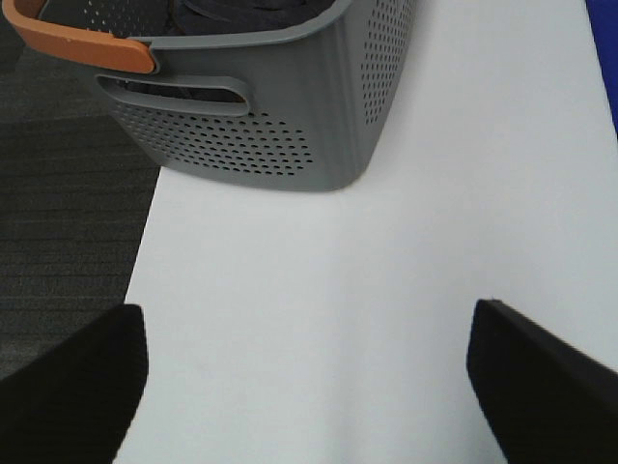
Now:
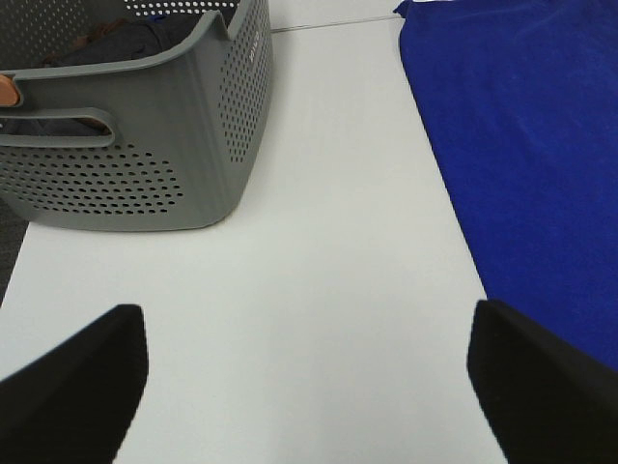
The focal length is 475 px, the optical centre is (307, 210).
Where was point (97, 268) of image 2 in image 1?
[224, 222]
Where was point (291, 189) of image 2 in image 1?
[428, 153]
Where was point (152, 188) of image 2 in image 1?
[282, 154]
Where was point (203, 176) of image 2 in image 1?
[336, 144]
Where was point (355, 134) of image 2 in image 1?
[513, 86]
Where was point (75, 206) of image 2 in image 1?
[206, 161]
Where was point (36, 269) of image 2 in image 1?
[169, 216]
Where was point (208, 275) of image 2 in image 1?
[332, 245]
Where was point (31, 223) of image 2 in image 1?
[163, 168]
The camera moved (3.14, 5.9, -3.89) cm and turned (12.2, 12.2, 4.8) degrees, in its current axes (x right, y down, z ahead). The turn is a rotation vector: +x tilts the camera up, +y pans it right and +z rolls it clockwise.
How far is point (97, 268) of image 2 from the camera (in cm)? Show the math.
Same point in image 1: (224, 222)
Lens distortion: small
Without the rotation = (224, 222) rotated by (-12.2, -12.2, -4.8) degrees = (115, 342)
Shift in y = 342 - 268 = 74 px
Pixels from centre = 342 - 210 = 132 px
Depth = (focal length * move down - pixels from centre * move ahead) / shift = (475 * 5.9 - 132 * (-3.89)) / 74 = (2802.5 - (-513.48)) / 74 = 3315.98 / 74 = 44.8 cm
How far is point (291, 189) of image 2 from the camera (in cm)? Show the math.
Same point in image 1: (428, 153)
Lens distortion: small
Without the rotation = (428, 153) rotated by (-12.2, -12.2, -4.8) degrees = (323, 250)
Shift in y = 250 - 189 = 61 px
Pixels from centre = 250 - 210 = 40 px
Depth = (focal length * move down - pixels from centre * move ahead) / shift = (475 * 5.9 - 40 * (-3.89)) / 61 = (2802.5 - (-155.6)) / 61 = 2958.1 / 61 = 48.5 cm
